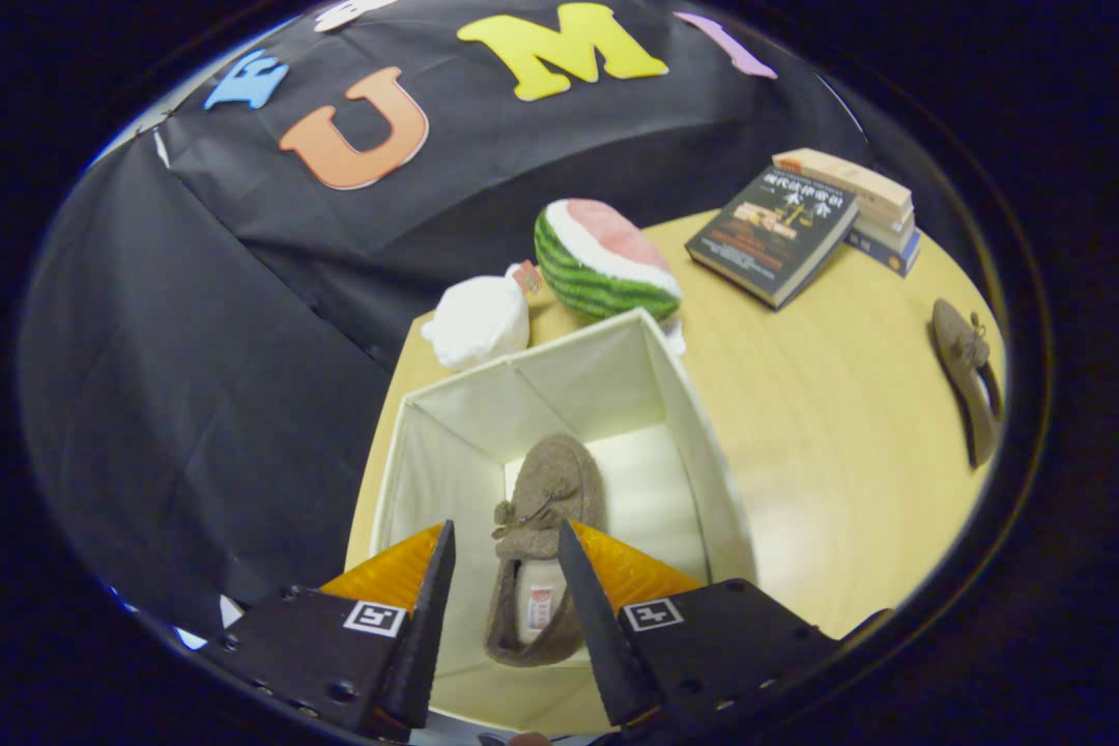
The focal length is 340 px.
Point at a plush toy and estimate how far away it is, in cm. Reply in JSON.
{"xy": [476, 330], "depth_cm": 40.9}
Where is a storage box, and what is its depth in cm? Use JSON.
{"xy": [595, 386], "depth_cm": 25.6}
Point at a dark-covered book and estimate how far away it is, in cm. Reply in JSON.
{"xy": [747, 234], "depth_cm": 32.8}
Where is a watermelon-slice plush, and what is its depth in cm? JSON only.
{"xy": [604, 267], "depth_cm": 32.4}
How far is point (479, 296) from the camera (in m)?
0.420
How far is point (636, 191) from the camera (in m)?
0.546
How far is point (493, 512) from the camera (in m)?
0.299
